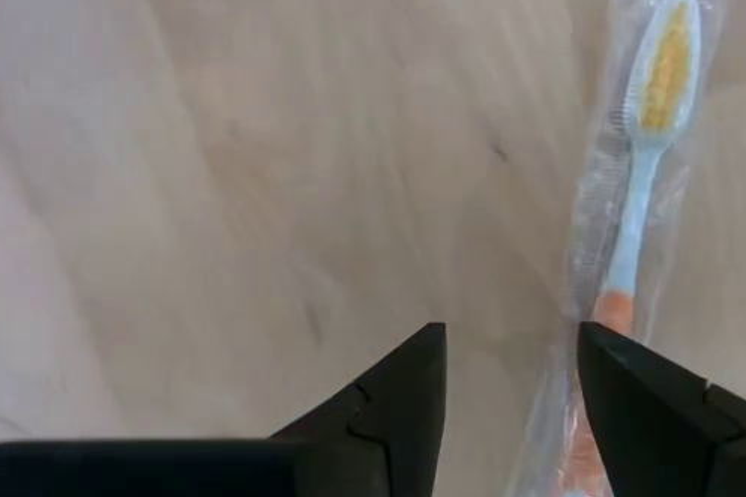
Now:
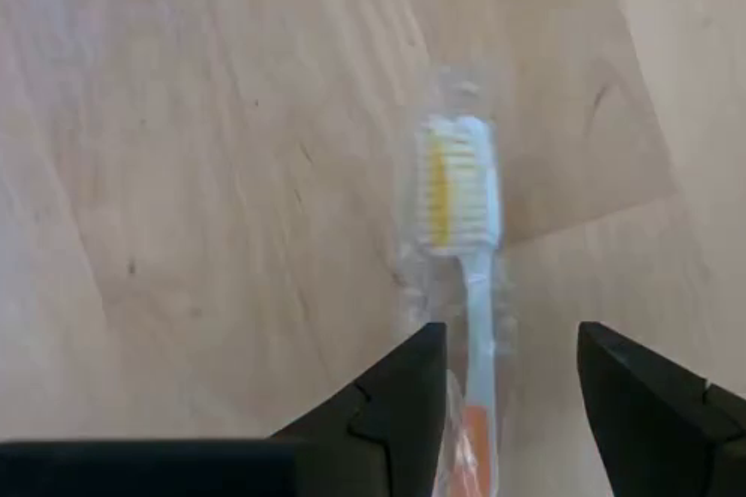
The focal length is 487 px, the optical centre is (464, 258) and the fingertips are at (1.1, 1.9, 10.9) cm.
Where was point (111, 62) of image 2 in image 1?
out of view
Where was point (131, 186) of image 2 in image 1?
[228, 45]
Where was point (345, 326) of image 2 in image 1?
[447, 201]
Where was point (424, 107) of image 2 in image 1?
out of view
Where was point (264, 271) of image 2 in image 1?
[367, 138]
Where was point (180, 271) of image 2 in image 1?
[279, 136]
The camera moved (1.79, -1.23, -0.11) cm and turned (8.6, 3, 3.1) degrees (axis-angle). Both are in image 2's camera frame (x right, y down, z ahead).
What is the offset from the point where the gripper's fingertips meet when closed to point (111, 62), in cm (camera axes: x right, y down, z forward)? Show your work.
Match in image 1: out of view, so can't triangulate
Estimated depth: about 11.7 cm
Right of the camera: about -8.6 cm
Down from the camera: about -4.8 cm
From the fingertips = (right, down, depth) - fingertips = (-8.6, -4.8, 11.7) - (1.1, 1.9, 10.9) = (-9.7, -6.7, 0.8) cm
Between the fingers? no
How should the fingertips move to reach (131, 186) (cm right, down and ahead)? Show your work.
Match in image 1: (228, 45)
Lens distortion: small
With the camera's turn undone = (228, 45) rotated by (-8.6, -3, -3.1) degrees = (200, 136)
Parallax in x = 200 - 131 = 69 px
Pixels from centre = 200 - 464 = -264 px
Depth = (focal length * move right - pixels from centre * move ahead) / parallax = (487 * 1.79 - (-264) * (-0.11)) / 69 = (871.73 - 29.04) / 69 = 842.69 / 69 = 12.2 cm
Right of the camera = (x - centre x) * depth / focal length = (131 - 464) * 12.2 / 487 = -8.3 cm
Down from the camera = (y - centre y) * depth / focal length = (186 - 258) * 12.2 / 487 = -1.8 cm
From the fingertips = (right, down, depth) - fingertips = (-8.3, -1.8, 12.2) - (1.1, 1.9, 10.9) = (-9.4, -3.7, 1.3) cm
Between the fingers? no
